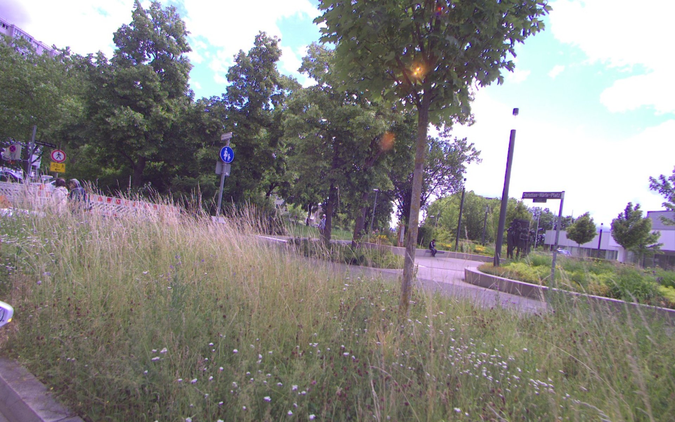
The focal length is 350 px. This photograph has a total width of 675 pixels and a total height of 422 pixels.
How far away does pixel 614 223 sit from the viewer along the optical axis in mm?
28548

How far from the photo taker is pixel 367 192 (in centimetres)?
1443

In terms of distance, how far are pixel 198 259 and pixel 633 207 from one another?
115 feet

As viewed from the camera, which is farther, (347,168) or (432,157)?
(432,157)

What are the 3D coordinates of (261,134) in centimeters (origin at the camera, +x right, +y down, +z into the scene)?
(-539, -574, 2418)

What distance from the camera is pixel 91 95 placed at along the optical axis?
18.3m

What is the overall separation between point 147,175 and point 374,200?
18.2 metres

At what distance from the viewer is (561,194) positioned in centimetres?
927

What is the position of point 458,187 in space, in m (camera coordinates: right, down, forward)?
(9.66, -2.58, 27.91)

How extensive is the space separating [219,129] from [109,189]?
7.96 meters

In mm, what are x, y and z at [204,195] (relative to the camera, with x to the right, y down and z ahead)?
(-8431, -1509, 21741)

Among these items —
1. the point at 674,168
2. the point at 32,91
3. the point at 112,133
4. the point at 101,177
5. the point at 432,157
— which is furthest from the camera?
the point at 32,91

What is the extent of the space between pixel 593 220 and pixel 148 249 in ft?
129

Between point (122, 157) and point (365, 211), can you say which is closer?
point (365, 211)

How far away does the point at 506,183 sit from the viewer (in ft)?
41.8

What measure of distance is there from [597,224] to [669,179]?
2288cm

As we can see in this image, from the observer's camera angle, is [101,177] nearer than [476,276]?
No

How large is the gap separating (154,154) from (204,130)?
3.20 m

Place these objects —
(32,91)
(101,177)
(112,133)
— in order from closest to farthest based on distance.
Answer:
1. (112,133)
2. (101,177)
3. (32,91)

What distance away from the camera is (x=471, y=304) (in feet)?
26.0

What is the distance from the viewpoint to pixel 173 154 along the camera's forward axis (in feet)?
64.3

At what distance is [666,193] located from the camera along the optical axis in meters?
13.6

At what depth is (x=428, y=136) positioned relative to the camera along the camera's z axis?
12.8 ft
